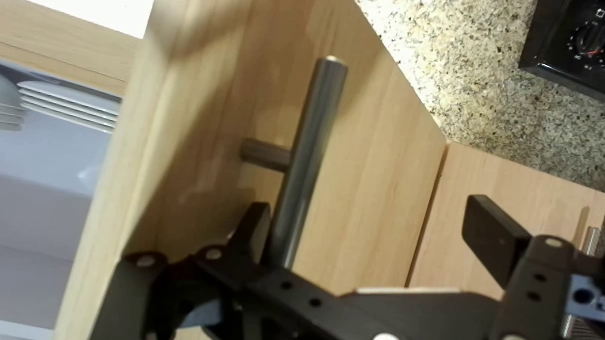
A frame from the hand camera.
The spot at (255, 300) — depth? Report lengths in cm. Round it.

9 centimetres

camera to the spot at (553, 166) distance pls
Report lengths in cm. Round it.

82 centimetres

Roughly how far is the spot at (15, 287) from the spot at (553, 166) in the actual scene? Report lengths in cm. Round it.

103 centimetres

Tell me the distance from the camera to the spot at (435, 239). Report lengths in cm. Round it.

44 centimetres

